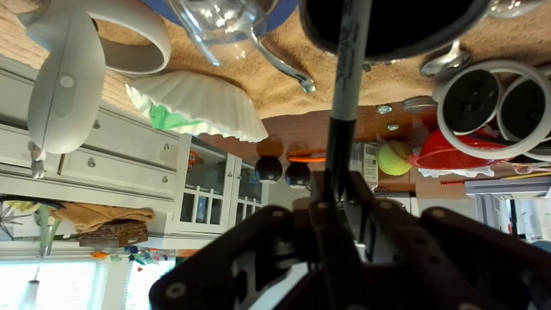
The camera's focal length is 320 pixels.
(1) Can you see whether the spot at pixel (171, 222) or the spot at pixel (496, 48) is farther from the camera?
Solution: The spot at pixel (171, 222)
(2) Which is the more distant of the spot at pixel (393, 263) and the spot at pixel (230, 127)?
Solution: The spot at pixel (230, 127)
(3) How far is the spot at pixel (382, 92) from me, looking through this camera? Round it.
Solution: 15 inches
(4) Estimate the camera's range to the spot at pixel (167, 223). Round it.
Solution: 73 inches
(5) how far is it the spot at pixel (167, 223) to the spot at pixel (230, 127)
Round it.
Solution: 67 inches
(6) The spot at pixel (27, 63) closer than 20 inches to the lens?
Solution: Yes
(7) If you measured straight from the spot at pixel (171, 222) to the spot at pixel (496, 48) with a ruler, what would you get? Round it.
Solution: 74 inches
